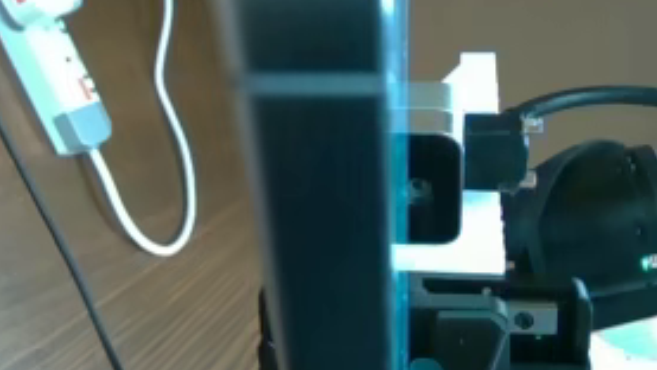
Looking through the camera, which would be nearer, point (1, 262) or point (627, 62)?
point (1, 262)

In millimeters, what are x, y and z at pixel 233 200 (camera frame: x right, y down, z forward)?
(-102, 16, 847)

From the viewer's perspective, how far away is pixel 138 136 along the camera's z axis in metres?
0.713

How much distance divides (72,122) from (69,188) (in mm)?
51

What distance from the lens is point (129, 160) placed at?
0.683 meters

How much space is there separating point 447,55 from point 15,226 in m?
0.550

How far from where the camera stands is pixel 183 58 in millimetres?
851

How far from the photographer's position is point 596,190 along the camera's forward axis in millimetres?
290

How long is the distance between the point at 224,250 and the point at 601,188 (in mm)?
542

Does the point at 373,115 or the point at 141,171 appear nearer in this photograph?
the point at 373,115

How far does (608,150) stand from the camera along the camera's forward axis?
302mm

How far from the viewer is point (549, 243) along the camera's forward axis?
0.290 metres

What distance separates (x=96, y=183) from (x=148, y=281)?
9.1cm

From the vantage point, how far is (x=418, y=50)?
922mm

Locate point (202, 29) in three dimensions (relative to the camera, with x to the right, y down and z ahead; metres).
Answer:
(-0.151, -0.189, 0.927)

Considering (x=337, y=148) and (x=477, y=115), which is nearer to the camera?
(x=337, y=148)

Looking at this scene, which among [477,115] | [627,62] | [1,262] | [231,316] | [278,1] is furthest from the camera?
[627,62]

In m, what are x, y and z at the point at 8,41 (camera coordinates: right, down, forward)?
(-0.241, -0.109, 0.583)

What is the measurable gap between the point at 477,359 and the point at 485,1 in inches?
29.48

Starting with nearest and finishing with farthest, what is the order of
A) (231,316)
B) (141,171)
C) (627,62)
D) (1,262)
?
(1,262)
(141,171)
(231,316)
(627,62)

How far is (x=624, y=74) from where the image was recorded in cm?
86.8

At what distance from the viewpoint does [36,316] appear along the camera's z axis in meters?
0.522

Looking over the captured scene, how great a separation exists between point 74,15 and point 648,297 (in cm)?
55.8
